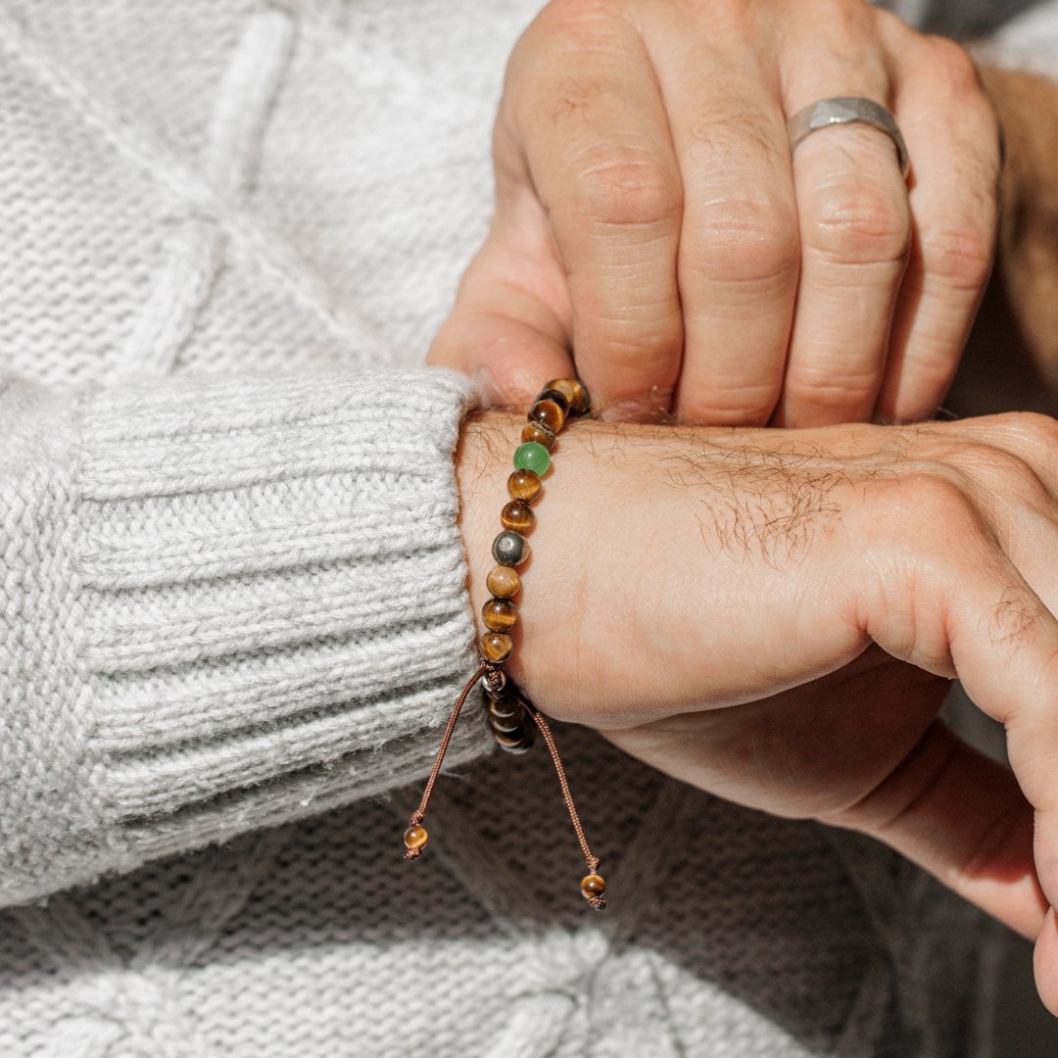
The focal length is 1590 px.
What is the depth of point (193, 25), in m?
0.358
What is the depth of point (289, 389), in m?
0.289
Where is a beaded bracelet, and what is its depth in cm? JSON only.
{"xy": [505, 616], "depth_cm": 27.4}
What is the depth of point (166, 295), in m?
0.323
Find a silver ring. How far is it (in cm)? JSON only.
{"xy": [845, 116], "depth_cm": 29.9}
